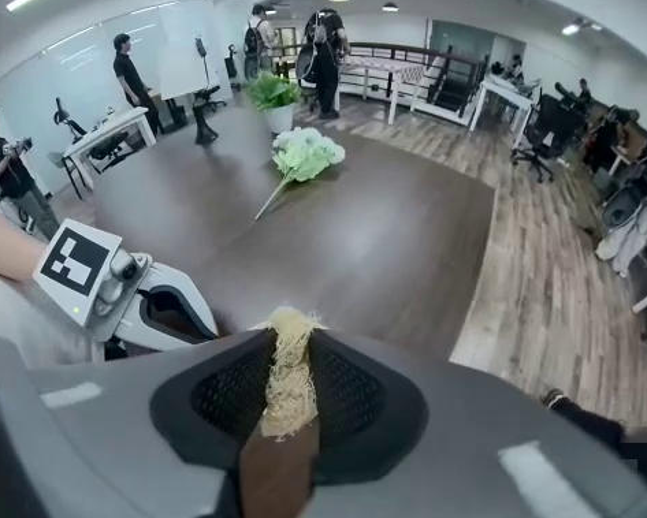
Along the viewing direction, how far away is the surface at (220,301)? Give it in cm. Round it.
29 cm
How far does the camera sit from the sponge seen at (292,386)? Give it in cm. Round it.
11 cm
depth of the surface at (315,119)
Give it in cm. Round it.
247 cm
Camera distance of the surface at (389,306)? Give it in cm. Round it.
29 cm
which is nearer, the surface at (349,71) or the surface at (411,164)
the surface at (411,164)
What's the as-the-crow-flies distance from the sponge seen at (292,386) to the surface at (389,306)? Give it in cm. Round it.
21 cm
